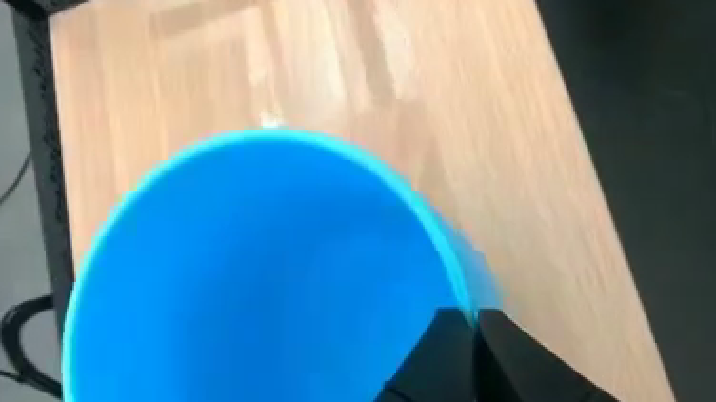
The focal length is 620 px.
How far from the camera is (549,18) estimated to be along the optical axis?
1.240 feet

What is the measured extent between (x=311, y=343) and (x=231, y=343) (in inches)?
0.87

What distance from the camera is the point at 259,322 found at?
167 mm

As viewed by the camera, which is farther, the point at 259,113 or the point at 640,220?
the point at 640,220

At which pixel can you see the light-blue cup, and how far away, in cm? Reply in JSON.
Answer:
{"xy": [259, 305], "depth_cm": 16.6}

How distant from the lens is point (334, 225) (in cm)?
15.9

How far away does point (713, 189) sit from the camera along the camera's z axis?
0.322m

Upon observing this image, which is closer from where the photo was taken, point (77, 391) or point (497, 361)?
point (497, 361)

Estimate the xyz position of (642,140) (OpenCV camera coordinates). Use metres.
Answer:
(0.163, -0.035, 0.341)

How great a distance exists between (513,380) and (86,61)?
0.827 ft

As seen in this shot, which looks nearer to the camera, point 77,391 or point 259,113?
point 77,391

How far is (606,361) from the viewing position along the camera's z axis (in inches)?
7.21

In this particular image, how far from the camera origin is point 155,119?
25.9 cm

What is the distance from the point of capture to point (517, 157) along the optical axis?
0.210 m

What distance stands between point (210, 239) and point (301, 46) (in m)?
0.121

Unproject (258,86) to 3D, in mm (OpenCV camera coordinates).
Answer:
(-39, -45, 251)

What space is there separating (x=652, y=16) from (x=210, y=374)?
331mm

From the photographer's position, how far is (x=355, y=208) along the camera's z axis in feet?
0.507
